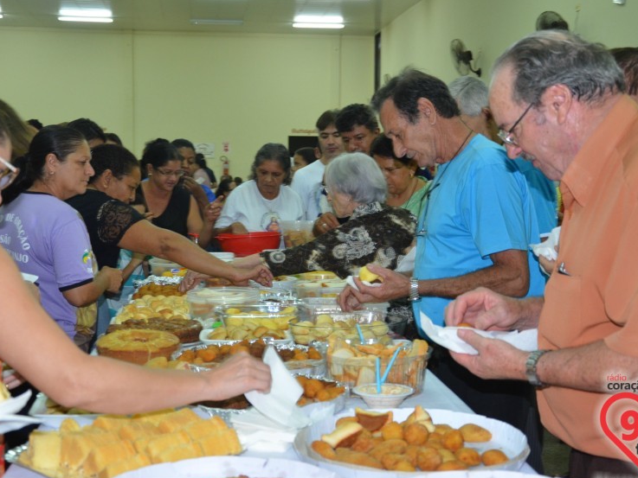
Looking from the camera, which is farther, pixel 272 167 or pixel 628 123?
pixel 272 167

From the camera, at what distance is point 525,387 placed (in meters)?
2.69

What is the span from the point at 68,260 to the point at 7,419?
5.83ft

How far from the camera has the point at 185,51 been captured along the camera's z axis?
1322 centimetres

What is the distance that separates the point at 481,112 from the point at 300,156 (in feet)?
17.6

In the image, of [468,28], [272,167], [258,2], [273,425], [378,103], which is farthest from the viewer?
[258,2]

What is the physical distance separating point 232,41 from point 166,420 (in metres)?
12.3

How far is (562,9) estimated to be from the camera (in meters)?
6.51

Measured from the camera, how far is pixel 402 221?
137 inches

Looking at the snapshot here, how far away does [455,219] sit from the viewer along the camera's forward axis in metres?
2.67

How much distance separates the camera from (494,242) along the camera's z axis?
2.54m

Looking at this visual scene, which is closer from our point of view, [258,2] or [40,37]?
[258,2]

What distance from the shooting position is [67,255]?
289 cm

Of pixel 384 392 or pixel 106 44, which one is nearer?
pixel 384 392

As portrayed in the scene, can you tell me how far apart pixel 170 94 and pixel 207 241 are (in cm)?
809

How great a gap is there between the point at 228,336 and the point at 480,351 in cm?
115

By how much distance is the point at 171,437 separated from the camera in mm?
1589

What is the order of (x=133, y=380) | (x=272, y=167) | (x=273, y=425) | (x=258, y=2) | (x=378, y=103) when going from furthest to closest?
(x=258, y=2) → (x=272, y=167) → (x=378, y=103) → (x=273, y=425) → (x=133, y=380)

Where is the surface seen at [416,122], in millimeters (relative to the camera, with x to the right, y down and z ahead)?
(357, -427, 2843)

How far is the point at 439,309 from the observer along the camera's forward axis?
2.80 meters

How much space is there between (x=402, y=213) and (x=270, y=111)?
1028cm

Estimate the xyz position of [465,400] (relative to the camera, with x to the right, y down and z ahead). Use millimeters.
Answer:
(521, 577, 2784)

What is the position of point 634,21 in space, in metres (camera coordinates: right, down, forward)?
(2.14, -1.48, 5.28)
